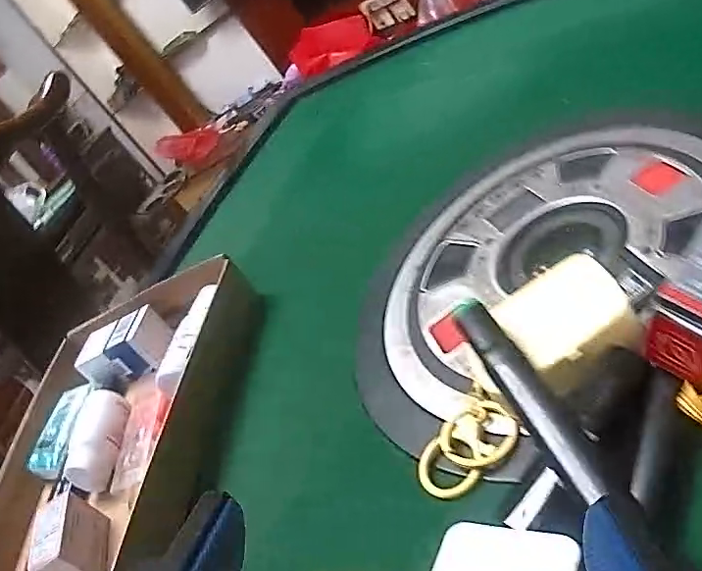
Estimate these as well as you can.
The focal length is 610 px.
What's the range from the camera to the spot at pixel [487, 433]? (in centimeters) 21.4 cm
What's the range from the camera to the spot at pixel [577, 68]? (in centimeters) 38.3 cm
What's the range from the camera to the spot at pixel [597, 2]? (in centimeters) 45.3 cm
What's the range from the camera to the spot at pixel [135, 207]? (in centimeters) 195.1 cm
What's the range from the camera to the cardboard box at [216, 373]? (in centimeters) 34.9 cm
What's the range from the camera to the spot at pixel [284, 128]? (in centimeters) 68.1 cm
